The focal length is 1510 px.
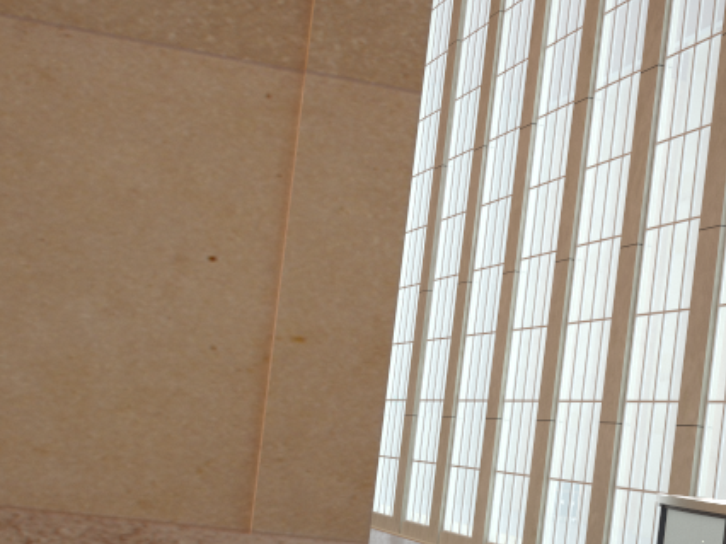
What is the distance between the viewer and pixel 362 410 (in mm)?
6815

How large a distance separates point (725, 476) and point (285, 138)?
19.6 metres

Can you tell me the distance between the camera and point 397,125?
6.97 meters

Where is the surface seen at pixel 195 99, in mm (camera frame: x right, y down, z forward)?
(-734, -746, 6755)

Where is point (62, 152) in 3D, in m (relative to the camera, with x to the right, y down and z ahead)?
(-1.29, -0.50, 6.58)

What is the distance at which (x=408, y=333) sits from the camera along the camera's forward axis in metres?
43.8

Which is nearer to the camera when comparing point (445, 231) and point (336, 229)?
point (336, 229)

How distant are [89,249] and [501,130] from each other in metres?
32.5

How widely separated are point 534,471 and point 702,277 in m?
7.69

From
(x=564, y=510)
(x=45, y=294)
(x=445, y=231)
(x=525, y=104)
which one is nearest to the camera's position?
(x=45, y=294)

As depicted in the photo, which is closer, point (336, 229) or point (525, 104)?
point (336, 229)

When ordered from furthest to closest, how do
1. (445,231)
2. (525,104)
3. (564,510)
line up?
(445,231) → (525,104) → (564,510)

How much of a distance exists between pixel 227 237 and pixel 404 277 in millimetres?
38255

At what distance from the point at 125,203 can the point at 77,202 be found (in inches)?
8.0

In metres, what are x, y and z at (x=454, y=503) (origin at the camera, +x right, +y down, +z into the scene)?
(2.30, 5.84, 37.64)

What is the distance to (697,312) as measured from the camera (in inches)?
1045

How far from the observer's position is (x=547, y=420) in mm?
32317

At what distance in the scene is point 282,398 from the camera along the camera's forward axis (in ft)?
22.0

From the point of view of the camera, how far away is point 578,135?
1307 inches

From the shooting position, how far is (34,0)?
21.7ft

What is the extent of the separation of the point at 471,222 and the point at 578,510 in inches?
430

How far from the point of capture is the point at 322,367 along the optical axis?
678 cm

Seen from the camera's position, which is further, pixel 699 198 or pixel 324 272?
pixel 699 198
